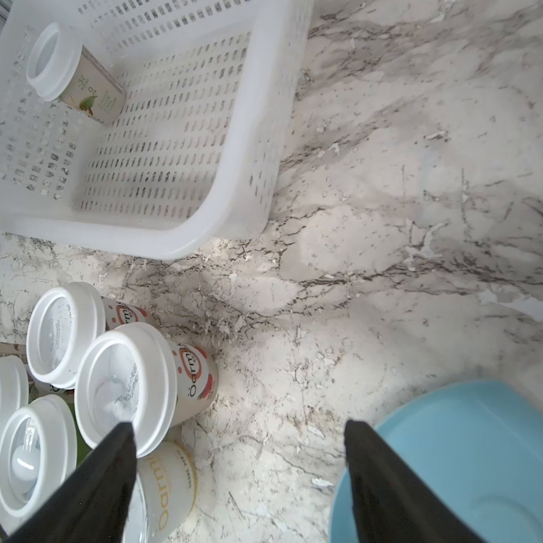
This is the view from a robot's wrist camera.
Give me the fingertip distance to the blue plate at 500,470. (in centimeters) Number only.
13.6

